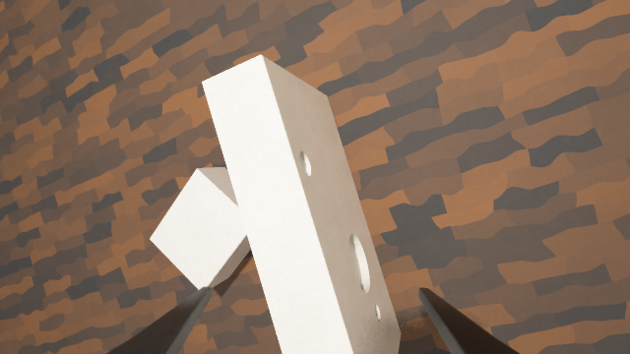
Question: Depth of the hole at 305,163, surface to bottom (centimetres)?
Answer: ~0.3 cm

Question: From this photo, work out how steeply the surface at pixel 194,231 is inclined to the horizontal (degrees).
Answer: ~0°

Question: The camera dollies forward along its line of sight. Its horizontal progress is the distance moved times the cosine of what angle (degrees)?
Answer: ~72°

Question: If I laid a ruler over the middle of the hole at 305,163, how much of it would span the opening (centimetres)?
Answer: ~1.5 cm

